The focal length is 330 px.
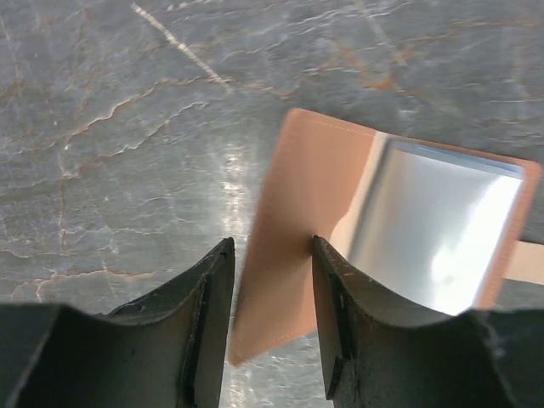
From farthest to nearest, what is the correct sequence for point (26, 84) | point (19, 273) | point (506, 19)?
point (19, 273) > point (26, 84) > point (506, 19)

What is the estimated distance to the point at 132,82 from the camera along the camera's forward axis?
0.182 m

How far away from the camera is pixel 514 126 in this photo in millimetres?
167

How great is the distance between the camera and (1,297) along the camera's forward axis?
21.6cm

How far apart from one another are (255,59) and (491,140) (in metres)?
0.129

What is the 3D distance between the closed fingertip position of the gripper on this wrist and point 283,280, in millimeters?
18

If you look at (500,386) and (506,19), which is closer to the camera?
(500,386)

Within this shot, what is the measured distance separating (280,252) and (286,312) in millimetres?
32

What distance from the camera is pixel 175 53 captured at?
6.95 inches

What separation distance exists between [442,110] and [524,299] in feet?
0.375

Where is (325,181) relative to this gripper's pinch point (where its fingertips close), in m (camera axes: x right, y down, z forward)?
(0.026, -0.031, 0.012)

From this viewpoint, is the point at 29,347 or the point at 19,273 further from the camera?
the point at 19,273

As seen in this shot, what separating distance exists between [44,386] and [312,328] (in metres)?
0.166

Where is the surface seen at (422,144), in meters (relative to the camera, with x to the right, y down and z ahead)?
(0.076, -0.031, 0.172)

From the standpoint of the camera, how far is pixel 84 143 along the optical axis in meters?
0.191

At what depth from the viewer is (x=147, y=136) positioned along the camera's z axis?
0.612ft

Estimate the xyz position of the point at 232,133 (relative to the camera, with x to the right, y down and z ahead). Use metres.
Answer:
(-0.024, -0.039, 0.181)

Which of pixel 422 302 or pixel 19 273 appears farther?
pixel 19 273

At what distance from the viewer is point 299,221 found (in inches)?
6.12

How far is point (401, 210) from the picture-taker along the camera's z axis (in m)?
0.176

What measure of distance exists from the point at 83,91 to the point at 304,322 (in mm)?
176

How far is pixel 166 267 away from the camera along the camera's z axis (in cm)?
20.0

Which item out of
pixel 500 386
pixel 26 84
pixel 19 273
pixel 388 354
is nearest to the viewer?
pixel 500 386

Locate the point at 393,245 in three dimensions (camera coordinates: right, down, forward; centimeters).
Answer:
(6.3, 2.2, 18.0)

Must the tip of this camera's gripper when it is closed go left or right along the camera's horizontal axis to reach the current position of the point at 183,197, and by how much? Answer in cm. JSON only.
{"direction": "left", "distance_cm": 5.2}

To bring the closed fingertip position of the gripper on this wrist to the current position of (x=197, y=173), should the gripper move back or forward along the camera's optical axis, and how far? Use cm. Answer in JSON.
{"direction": "forward", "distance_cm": 3.8}

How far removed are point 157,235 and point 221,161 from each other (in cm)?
6.0
